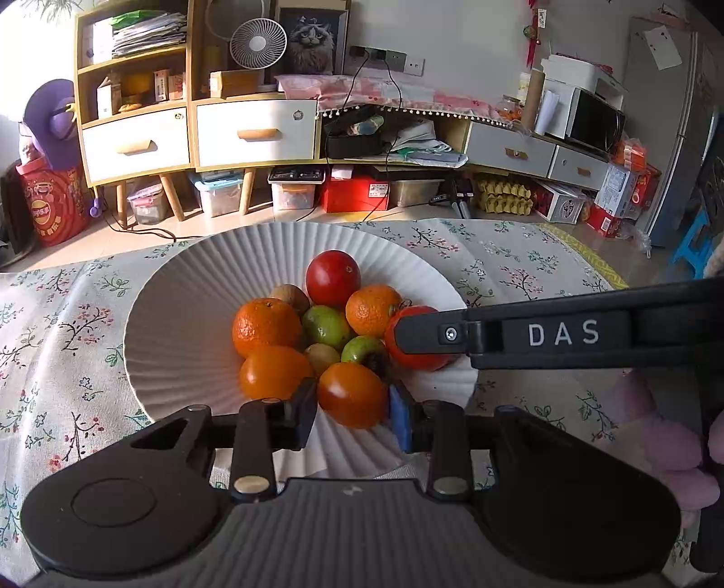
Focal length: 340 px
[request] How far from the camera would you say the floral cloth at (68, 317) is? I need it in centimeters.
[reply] 20.3 centimeters.
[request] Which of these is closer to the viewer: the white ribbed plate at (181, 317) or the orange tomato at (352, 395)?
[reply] The orange tomato.
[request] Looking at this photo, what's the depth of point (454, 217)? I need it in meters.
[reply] 1.172 meters.
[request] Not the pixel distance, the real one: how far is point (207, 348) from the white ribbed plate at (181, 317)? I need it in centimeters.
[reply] 2.7 centimeters.
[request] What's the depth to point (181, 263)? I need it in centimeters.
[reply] 20.9 centimeters.
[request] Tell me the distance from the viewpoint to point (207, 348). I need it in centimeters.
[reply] 18.6 centimeters.
